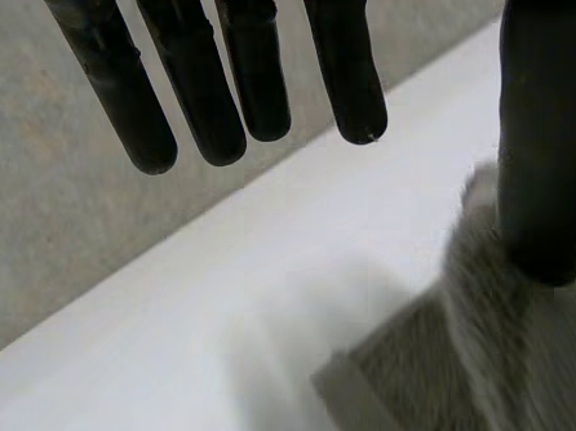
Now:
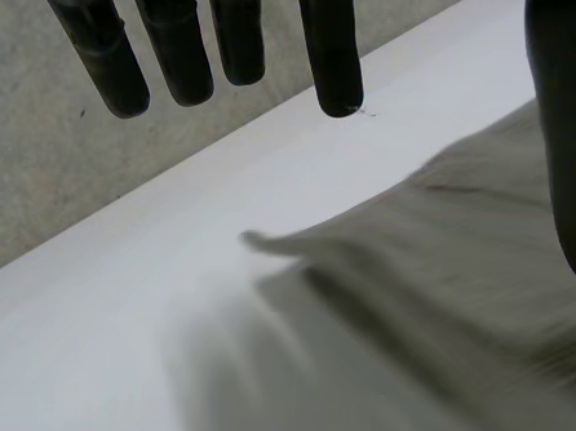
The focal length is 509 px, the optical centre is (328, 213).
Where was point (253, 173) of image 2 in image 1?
[339, 185]
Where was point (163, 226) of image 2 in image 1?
[246, 246]
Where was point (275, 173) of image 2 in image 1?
[364, 185]
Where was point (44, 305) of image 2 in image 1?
[129, 333]
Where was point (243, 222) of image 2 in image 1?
[333, 241]
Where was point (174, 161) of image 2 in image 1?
[253, 176]
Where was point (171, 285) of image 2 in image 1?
[258, 314]
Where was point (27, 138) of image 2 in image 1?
[108, 160]
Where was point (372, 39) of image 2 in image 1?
[456, 32]
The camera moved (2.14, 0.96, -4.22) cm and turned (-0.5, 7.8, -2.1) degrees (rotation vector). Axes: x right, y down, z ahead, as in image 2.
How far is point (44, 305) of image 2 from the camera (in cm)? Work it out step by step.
Same point in image 1: (129, 333)
Lens distortion: small
With the camera's turn undone = (129, 333) rotated by (0.5, -7.8, 2.1) degrees = (40, 327)
Disparity in y = 327 − 305 = 22 px
Pixels from centre = 327 − 213 = 114 px
Depth = (focal length × move down − pixels from centre × move ahead) / disparity = (509 × 0.96 − 114 × (-4.22)) / 22 = (488.64 − (-481.08)) / 22 = 969.72 / 22 = 44.1 cm
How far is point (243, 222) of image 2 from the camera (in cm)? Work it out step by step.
Same point in image 1: (333, 241)
Lens distortion: small
With the camera's turn undone = (333, 241) rotated by (0.5, -7.8, 2.1) degrees = (262, 236)
Disparity in x = 262 − 243 = 19 px
Pixels from centre = 262 − 328 = -66 px
Depth = (focal length × move right − pixels from centre × move ahead) / disparity = (509 × 2.14 − (-66) × (-4.22)) / 19 = (1089.26 − 278.52) / 19 = 810.74 / 19 = 42.7 cm
